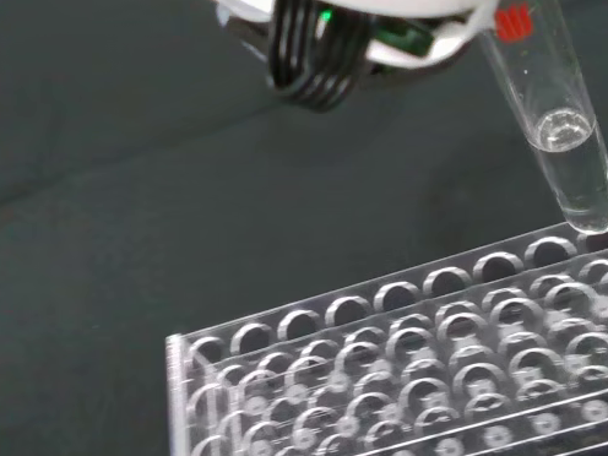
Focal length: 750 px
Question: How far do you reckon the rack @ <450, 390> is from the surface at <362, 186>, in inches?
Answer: 5.8 inches

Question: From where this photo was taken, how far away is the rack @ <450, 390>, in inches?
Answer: 14.8 inches

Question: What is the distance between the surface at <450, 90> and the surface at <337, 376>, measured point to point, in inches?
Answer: 8.4 inches

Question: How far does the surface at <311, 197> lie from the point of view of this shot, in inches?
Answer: 18.8 inches

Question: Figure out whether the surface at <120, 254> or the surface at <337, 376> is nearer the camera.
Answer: the surface at <337, 376>

